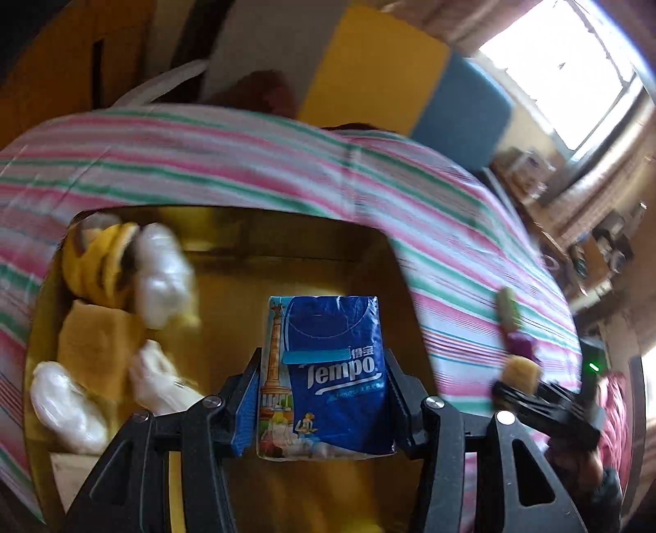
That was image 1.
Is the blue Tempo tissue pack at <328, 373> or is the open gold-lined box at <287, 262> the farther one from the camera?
open gold-lined box
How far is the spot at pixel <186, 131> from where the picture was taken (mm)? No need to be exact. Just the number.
274
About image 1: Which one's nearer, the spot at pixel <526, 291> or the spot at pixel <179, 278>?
spot at pixel <179, 278>
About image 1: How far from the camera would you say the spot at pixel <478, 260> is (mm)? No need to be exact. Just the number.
376
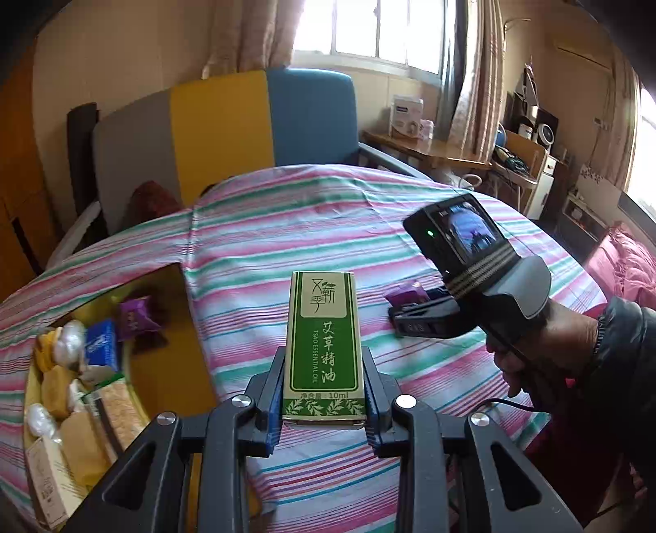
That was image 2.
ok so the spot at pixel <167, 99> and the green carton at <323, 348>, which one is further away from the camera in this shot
spot at pixel <167, 99>
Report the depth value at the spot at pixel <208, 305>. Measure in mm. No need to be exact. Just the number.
293
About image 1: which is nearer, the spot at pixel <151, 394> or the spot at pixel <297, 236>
spot at pixel <151, 394>
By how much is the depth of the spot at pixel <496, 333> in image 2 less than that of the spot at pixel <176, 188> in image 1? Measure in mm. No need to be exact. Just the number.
82
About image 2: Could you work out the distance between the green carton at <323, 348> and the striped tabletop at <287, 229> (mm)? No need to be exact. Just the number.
353
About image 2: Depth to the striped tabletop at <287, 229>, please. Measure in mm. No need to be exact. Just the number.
423
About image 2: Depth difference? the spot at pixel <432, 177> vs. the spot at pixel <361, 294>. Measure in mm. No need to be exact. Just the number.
746
